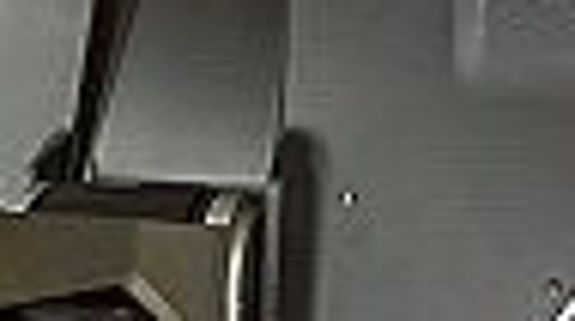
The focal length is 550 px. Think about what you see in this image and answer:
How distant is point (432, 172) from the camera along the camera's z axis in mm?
411

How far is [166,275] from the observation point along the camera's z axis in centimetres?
27.9

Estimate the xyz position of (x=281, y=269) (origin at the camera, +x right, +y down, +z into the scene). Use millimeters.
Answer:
(-5, 79, 398)

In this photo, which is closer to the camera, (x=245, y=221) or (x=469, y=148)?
(x=245, y=221)

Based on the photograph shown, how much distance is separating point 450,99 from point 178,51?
0.797 feet

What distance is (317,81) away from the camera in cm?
43.7

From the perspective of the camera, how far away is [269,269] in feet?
1.182

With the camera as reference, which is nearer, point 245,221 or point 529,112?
point 245,221

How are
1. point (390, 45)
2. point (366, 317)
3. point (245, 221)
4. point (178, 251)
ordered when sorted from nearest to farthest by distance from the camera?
point (178, 251) → point (245, 221) → point (366, 317) → point (390, 45)

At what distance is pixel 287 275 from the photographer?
15.63 inches

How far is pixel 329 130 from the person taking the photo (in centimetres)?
42.5

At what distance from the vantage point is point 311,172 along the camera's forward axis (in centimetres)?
41.7

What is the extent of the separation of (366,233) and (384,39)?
0.498 feet

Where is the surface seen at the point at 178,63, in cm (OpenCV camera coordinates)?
(-10.1, -9.0, 50.2)

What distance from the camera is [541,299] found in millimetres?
383

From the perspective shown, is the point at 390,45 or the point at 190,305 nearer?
the point at 190,305

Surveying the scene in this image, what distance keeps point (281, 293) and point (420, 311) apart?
9.5 centimetres

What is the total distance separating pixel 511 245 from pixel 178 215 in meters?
0.227

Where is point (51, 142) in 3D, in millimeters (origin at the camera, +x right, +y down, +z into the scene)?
(-212, -17, 469)

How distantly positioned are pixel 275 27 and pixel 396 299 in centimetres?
25.3

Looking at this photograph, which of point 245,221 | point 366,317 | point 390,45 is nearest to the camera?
point 245,221

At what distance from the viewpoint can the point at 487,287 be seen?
15.29 inches
